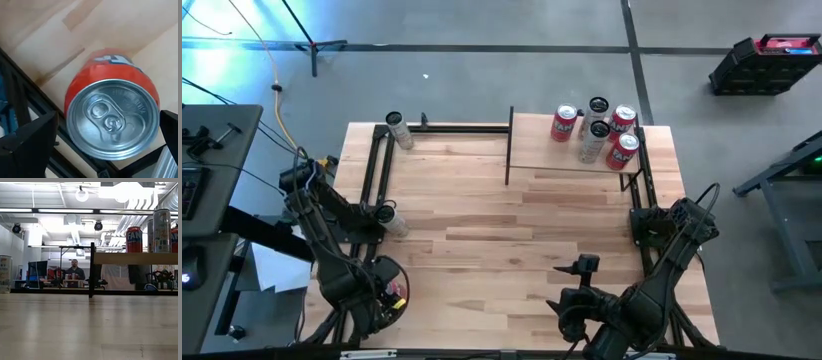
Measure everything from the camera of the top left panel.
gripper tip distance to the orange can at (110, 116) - 0.020 meters
